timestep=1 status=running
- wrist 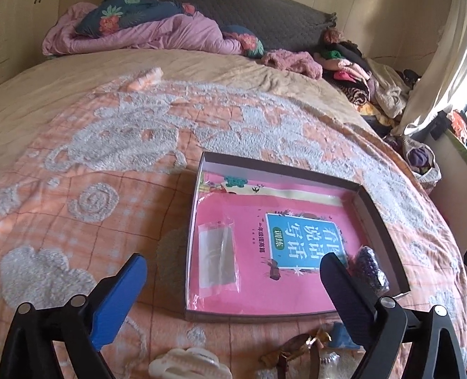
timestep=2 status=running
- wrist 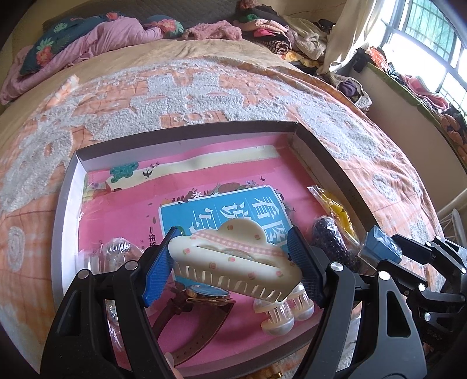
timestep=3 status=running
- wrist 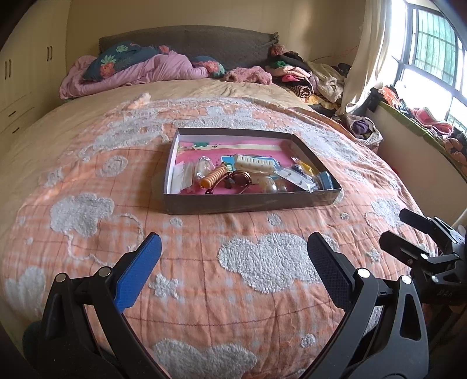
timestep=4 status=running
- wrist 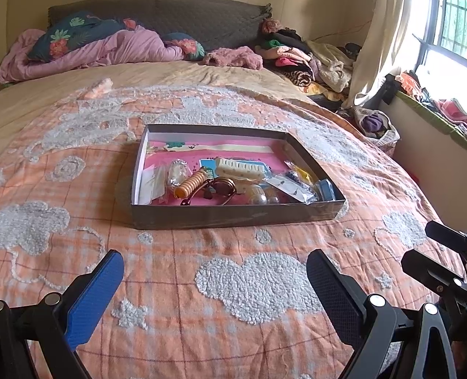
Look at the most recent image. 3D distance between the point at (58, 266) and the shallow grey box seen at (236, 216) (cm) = 22.5
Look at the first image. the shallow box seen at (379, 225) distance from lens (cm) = 31.2
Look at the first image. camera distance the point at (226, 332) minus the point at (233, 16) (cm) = -125.4
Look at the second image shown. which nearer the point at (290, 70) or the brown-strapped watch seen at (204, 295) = brown-strapped watch seen at (204, 295)
